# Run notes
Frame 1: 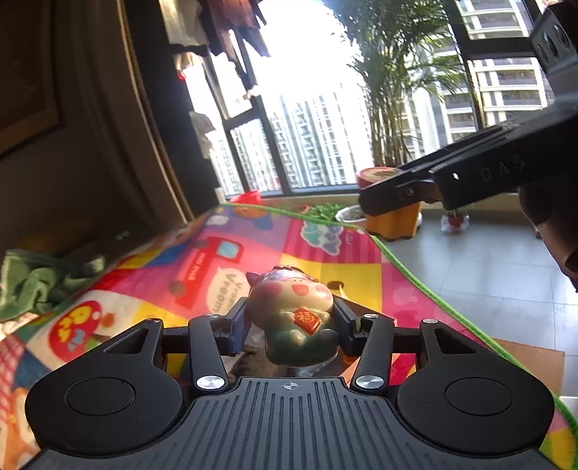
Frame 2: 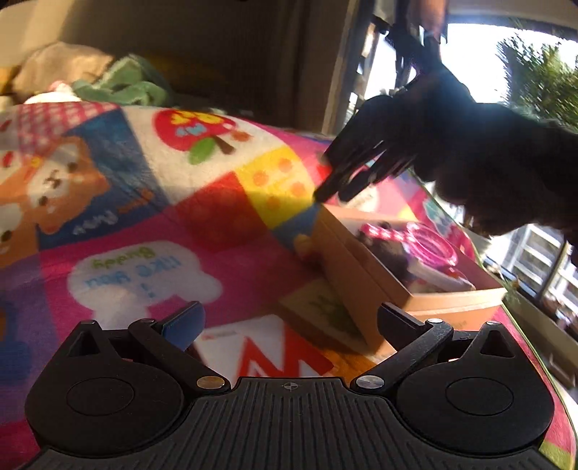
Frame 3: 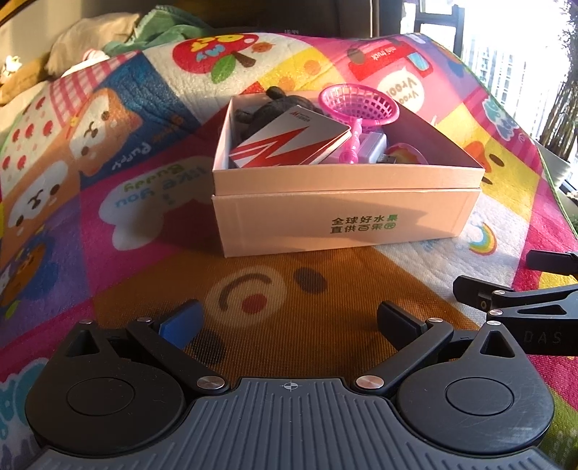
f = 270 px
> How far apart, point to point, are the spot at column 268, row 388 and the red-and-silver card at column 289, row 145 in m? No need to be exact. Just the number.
0.2
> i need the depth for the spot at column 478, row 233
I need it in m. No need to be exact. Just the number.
0.2
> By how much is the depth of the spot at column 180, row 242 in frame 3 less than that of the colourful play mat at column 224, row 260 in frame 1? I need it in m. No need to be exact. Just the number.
0.3
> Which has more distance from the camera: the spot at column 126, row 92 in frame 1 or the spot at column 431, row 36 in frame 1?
spot at column 431, row 36 in frame 1
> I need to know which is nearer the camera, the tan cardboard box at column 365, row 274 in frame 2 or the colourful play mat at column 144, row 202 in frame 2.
tan cardboard box
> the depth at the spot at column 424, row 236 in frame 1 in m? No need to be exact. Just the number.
1.7
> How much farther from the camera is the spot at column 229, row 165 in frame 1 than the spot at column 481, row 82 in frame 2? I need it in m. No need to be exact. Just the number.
1.9
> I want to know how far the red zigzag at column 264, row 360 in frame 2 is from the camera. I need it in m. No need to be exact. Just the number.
0.2
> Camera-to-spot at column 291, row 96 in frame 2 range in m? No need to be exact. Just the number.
0.8
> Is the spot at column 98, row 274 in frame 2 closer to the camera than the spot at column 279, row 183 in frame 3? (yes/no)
no
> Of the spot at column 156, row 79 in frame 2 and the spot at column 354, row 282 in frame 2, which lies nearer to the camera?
spot at column 354, row 282 in frame 2
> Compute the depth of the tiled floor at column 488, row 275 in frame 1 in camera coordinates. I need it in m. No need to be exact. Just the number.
1.1
